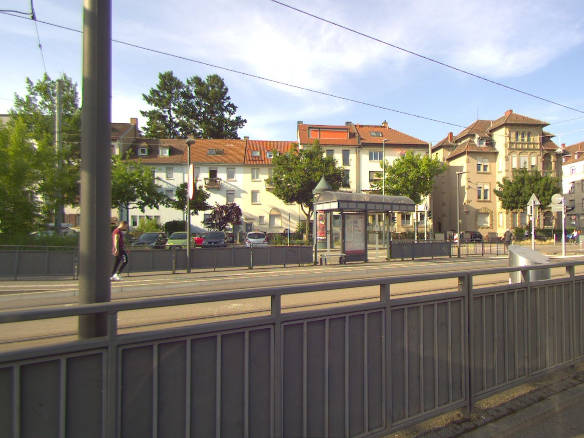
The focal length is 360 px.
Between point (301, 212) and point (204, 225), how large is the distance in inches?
507

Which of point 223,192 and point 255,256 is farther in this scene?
point 223,192

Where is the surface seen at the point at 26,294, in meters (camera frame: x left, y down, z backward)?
(6.09, 1.66, -8.66)

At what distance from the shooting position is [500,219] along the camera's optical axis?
160 ft

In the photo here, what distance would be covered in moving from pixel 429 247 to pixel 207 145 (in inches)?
1536

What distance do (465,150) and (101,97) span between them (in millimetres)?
55698

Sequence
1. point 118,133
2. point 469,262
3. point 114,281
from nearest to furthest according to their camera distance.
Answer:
point 114,281 < point 469,262 < point 118,133

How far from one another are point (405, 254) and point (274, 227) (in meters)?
31.8

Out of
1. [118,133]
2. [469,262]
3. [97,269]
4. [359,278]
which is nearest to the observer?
[359,278]

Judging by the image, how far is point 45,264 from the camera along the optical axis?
11253 mm

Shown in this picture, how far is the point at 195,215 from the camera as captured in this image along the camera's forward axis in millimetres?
48197

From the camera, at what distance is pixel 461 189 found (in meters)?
50.8

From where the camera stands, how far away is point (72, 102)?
4.55ft

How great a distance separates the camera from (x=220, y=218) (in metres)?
42.5

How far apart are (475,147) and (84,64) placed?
55966 millimetres

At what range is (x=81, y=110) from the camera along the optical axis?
1380 mm

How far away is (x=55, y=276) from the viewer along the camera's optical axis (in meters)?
11.2

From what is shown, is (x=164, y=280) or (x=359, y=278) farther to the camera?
(x=359, y=278)

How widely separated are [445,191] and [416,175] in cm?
1946

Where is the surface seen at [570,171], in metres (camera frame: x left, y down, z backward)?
(-54.66, -8.94, -67.29)

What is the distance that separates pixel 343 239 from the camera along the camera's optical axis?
16.2 meters

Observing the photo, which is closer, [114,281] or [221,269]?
[114,281]

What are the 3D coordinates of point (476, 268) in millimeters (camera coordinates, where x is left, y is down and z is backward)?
(-7161, 1837, -13529)
